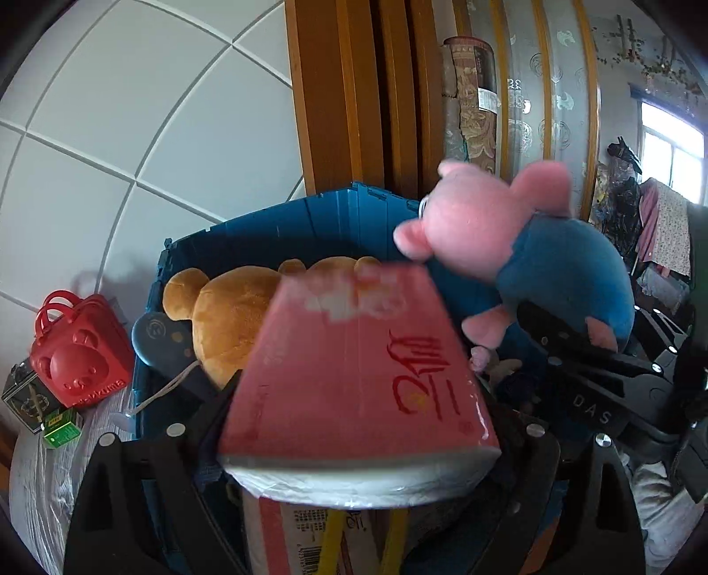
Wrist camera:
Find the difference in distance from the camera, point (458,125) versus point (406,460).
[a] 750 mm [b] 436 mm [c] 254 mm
a
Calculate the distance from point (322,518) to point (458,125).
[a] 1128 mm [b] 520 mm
a
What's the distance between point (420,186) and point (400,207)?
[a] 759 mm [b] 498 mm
b
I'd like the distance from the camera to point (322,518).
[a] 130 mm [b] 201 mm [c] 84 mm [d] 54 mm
a
